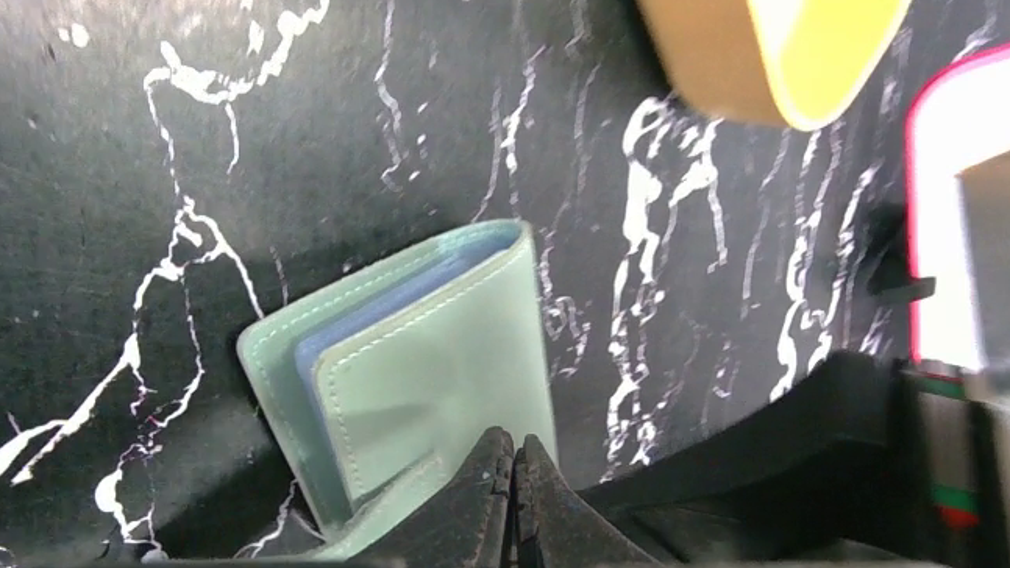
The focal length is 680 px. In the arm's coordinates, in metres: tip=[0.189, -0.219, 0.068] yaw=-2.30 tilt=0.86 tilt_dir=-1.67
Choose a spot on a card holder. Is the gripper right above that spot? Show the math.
Card holder: at (394, 364)
Spot straight below the gripper: (435, 397)
Error right in the picture: about -0.011 m
Error up in the picture: about 0.013 m
Picture right, in the arm's axes = (cos(yaw), sin(yaw)) = (cos(-2.30), sin(-2.30)) = (-0.666, -0.746)
Picture up, in the arm's axes = (-sin(yaw), cos(yaw)) = (0.746, -0.666)
Move = error right * picture right + error up * picture up = -0.011 * (-0.666, -0.746) + 0.013 * (0.746, -0.666) = (0.017, 0.000) m
Target = tip + move = (0.189, -0.219) + (0.017, 0.000) = (0.206, -0.219) m
Length of the move = sqrt(0.017^2 + 0.000^2) = 0.017 m
Lined up (within 0.02 m)? 0.017 < 0.02, so yes
